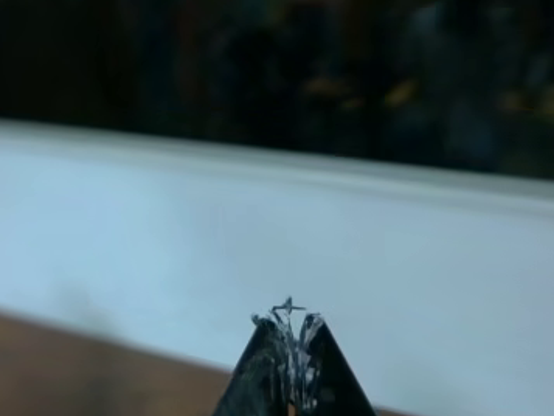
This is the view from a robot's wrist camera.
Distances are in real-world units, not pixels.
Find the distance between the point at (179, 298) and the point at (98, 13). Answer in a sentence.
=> The real-world distance between the point at (179, 298) and the point at (98, 13) is approximately 0.471 m.
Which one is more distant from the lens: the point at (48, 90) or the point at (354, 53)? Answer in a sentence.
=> Comparing the point at (354, 53) and the point at (48, 90), the more distant object is the point at (48, 90).
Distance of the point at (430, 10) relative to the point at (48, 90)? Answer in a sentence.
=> The actual distance between the point at (48, 90) and the point at (430, 10) is close to 0.629 m.
